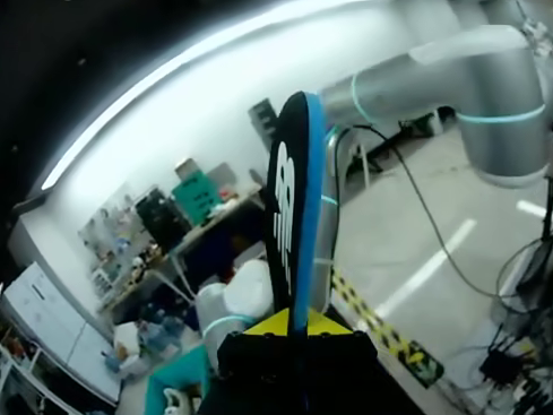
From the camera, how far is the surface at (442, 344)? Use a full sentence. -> The camera sees the surface at (442, 344) at a depth of 87.7 centimetres.
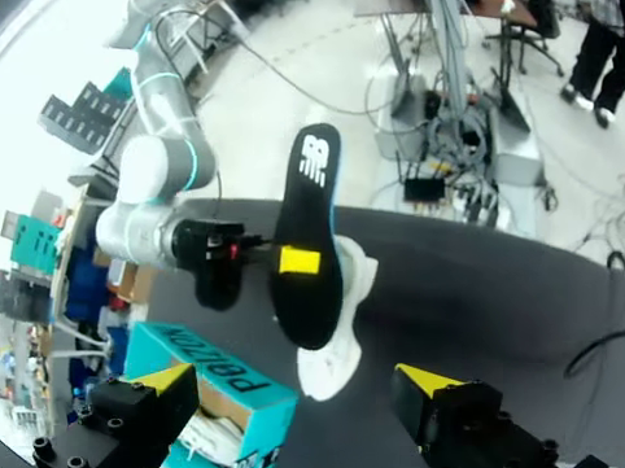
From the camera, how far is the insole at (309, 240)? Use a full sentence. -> The camera sees the insole at (309, 240) at a depth of 29.5 centimetres.
